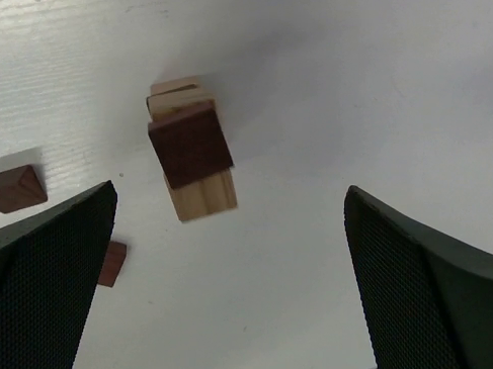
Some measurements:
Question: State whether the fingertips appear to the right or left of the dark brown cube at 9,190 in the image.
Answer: right

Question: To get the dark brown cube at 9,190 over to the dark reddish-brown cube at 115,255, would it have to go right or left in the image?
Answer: right

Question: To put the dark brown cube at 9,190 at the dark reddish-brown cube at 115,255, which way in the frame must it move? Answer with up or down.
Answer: down

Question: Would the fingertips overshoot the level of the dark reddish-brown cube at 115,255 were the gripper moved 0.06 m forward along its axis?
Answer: Yes

